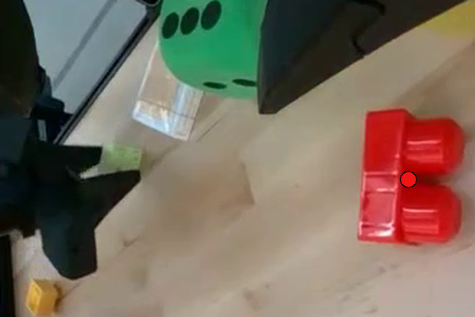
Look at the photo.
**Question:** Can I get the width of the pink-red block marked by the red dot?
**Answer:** A gripper closing on the pink-red block marked by the red dot needs an opening of about 4.2 cm.

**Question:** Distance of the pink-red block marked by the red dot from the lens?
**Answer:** Looking through the camera, the pink-red block marked by the red dot is about 21.5 cm away.

